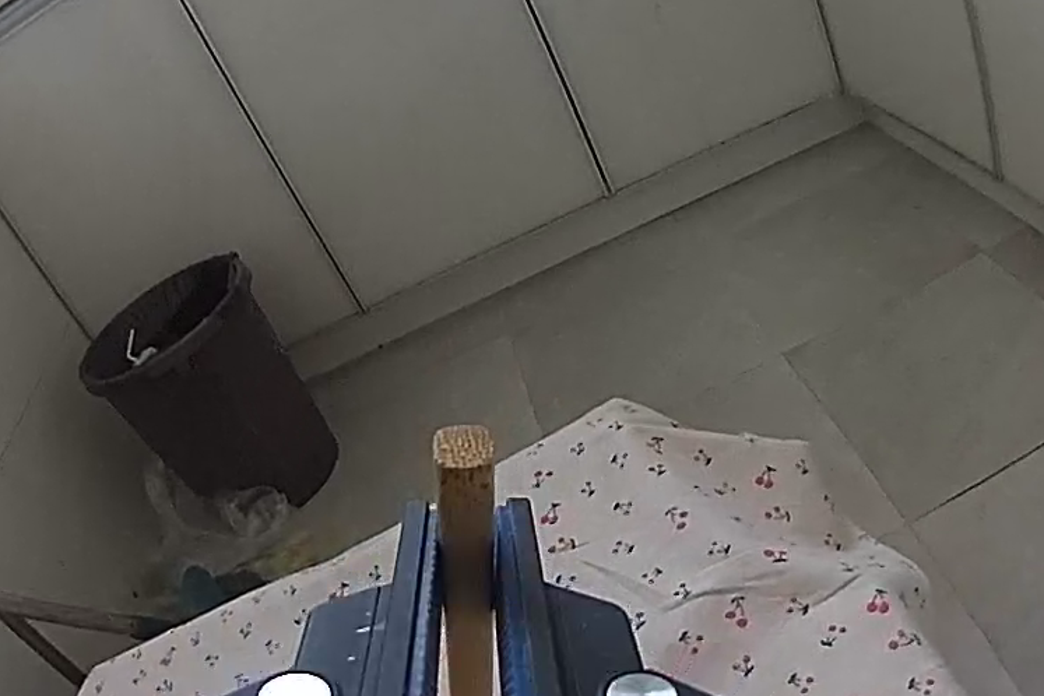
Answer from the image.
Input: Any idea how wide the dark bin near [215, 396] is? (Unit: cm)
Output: 21.6 centimeters
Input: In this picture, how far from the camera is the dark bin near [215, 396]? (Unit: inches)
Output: 39.3 inches
